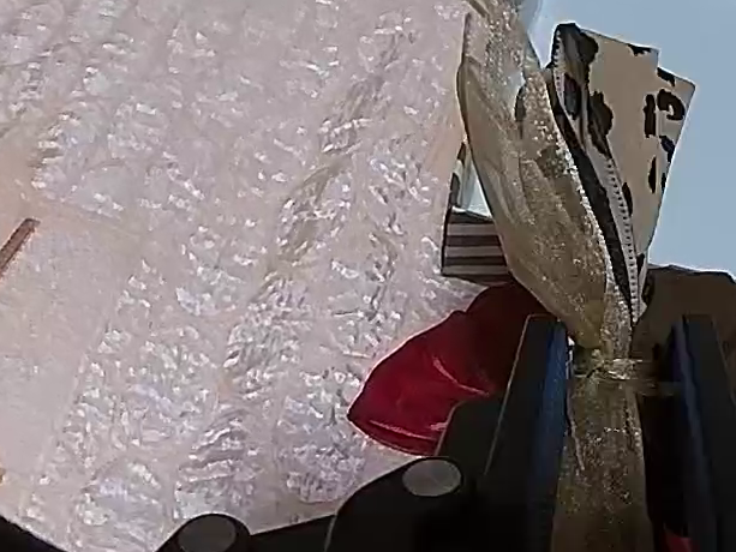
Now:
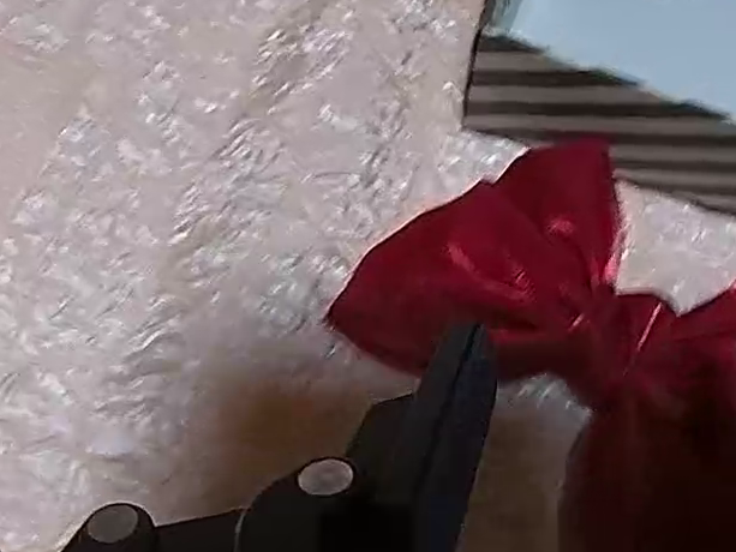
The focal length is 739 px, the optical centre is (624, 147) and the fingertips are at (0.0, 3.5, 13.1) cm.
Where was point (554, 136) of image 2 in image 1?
[507, 277]
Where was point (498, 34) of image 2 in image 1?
[464, 210]
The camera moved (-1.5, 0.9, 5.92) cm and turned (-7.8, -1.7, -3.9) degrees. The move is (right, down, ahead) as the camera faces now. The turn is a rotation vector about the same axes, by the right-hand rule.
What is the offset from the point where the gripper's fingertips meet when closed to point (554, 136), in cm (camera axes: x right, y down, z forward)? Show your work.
Same point in image 1: (507, 277)
Lens distortion: small
Without the rotation = (507, 277) rotated by (7.8, 1.7, 3.9) degrees = (526, 167)
Shift in y = 167 - 136 = 31 px
Pixels from centre = 167 - 147 = 20 px
Depth = (focal length × move down - pixels from centre × move ahead) / shift = (739 × 0.9 - 20 × 5.92) / 31 = (665.1 - 118.4) / 31 = 546.7 / 31 = 17.6 cm
Right of the camera = (x - centre x) × depth / focal length = (554 - 624) × 17.6 / 739 = -1.7 cm
Down from the camera = (y - centre y) × depth / focal length = (136 - 147) × 17.6 / 739 = -0.3 cm
Offset = (right, down, depth) - fingertips = (-1.7, -0.3, 17.6) - (0.0, 3.5, 13.1) = (-1.7, -3.8, 4.5) cm
Between the fingers? no
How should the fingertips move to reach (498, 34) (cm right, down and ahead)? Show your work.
Same point in image 1: (464, 210)
Lens distortion: small
Without the rotation = (464, 210) rotated by (7.8, 1.7, 3.9) degrees = (487, 99)
Shift in y = 99 - 34 = 65 px
Pixels from centre = 99 - 147 = -48 px
Depth = (focal length × move down - pixels from centre × move ahead) / shift = (739 × 0.9 - (-48) × 5.92) / 65 = (665.1 - (-284.16)) / 65 = 949.26 / 65 = 14.6 cm
Right of the camera = (x - centre x) × depth / focal length = (498 - 624) × 14.6 / 739 = -2.5 cm
Down from the camera = (y - centre y) × depth / focal length = (34 - 147) × 14.6 / 739 = -2.2 cm
Offset = (right, down, depth) - fingertips = (-2.5, -2.2, 14.6) - (0.0, 3.5, 13.1) = (-2.5, -5.7, 1.5) cm
Between the fingers? no
